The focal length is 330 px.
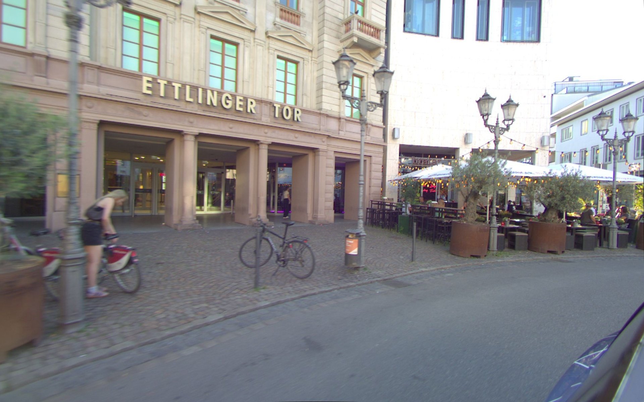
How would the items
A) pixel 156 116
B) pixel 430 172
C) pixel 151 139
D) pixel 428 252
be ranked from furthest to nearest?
pixel 430 172
pixel 151 139
pixel 156 116
pixel 428 252

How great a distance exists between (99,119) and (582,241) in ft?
51.3

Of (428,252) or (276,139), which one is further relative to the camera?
(276,139)

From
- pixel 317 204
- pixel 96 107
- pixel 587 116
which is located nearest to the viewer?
pixel 96 107

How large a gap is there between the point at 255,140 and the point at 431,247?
7806 mm

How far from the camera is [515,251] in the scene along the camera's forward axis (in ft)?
31.9

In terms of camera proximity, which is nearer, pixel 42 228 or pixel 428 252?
pixel 42 228

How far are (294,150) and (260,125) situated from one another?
213 centimetres

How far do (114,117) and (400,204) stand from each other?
34.2 ft

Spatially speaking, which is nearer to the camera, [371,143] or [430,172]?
[430,172]

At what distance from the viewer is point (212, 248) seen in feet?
27.8

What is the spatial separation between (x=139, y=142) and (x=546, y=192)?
14.1 metres

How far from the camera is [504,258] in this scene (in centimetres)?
881

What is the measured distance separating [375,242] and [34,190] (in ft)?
28.4

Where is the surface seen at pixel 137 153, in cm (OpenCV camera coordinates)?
(-924, -216, 1704)

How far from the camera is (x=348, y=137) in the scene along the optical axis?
15.8 meters

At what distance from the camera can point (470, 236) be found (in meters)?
8.85

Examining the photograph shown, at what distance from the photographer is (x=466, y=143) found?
1897 cm

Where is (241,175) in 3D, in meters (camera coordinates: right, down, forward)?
(-3.26, -0.88, 14.18)

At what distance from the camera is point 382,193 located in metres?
17.6

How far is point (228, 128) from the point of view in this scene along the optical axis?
12.3 m

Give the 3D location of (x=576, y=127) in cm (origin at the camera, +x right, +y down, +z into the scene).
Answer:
(3026, -785, 3891)

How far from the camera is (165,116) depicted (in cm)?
1105
